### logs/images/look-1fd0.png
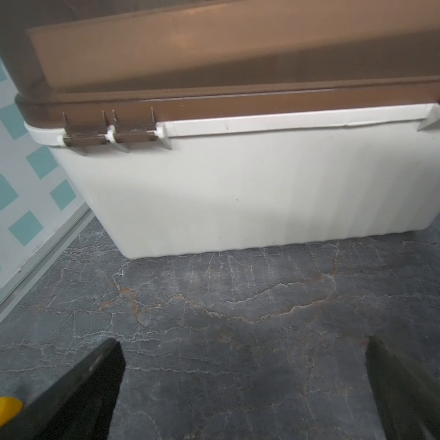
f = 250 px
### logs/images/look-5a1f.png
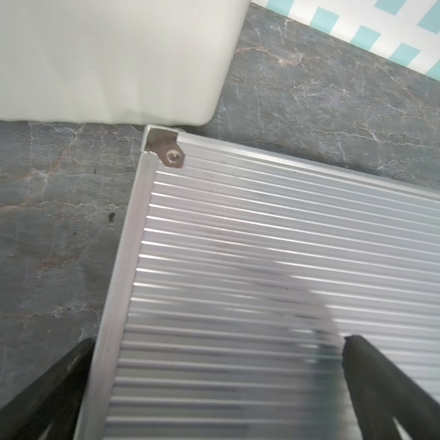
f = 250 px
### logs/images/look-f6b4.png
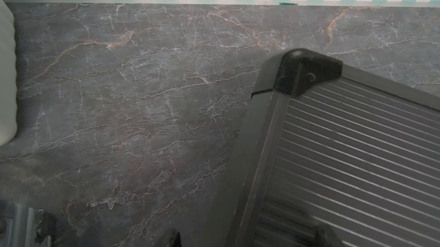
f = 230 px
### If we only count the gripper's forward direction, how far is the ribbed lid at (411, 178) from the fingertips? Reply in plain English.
The fingertips would draw even with the ribbed lid at (411, 178) after a forward move of 34 mm.

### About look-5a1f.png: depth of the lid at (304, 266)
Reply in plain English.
From the lens, the lid at (304, 266) is about 121 mm away.

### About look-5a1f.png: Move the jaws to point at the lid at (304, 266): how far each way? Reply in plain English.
To center the lid at (304, 266) on the tool axis, the gripper moves 41 mm to the right and 12 mm up.

